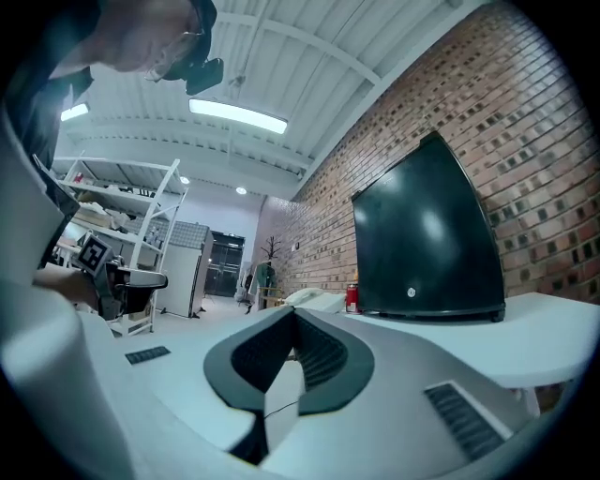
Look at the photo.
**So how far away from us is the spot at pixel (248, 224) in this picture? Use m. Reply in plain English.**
5.38 m or so.

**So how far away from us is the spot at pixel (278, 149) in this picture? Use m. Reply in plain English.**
2.01 m or so.

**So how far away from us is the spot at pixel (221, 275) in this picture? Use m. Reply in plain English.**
5.34 m or so.

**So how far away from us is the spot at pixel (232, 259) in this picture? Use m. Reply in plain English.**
5.66 m or so.

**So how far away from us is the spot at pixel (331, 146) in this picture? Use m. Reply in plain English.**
1.62 m or so.

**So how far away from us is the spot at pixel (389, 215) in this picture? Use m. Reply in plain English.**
0.39 m or so.

